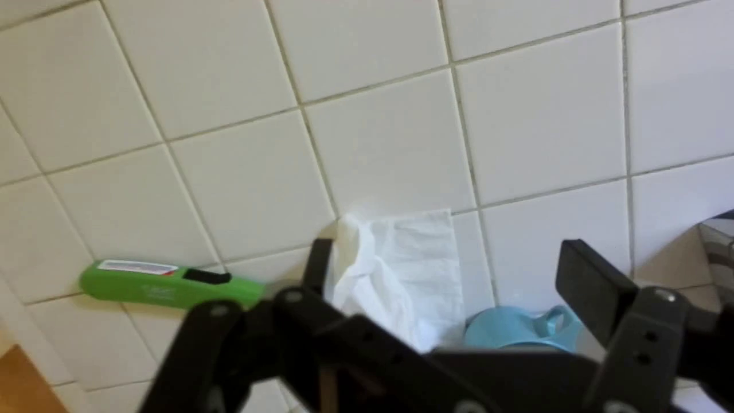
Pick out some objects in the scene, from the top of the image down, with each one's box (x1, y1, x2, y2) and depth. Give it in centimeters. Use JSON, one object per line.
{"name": "white tissue", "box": [331, 211, 465, 352], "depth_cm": 35.5}
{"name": "green lighter", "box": [80, 260, 264, 309], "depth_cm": 35.7}
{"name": "light blue cup", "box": [464, 306, 582, 353], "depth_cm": 32.3}

